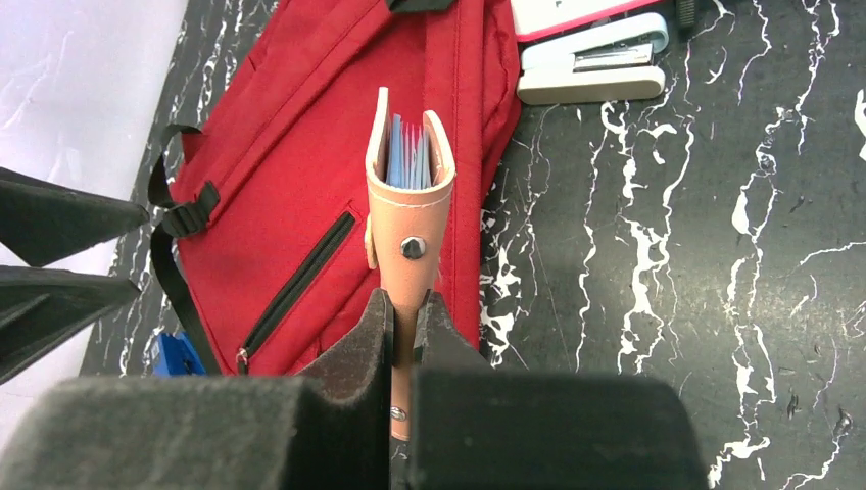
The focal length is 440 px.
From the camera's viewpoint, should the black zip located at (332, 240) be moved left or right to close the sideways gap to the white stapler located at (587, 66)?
right
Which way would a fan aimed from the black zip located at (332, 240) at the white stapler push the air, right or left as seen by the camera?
right
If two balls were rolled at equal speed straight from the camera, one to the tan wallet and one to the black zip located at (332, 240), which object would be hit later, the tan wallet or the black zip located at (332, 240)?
the black zip
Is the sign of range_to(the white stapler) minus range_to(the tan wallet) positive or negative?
positive
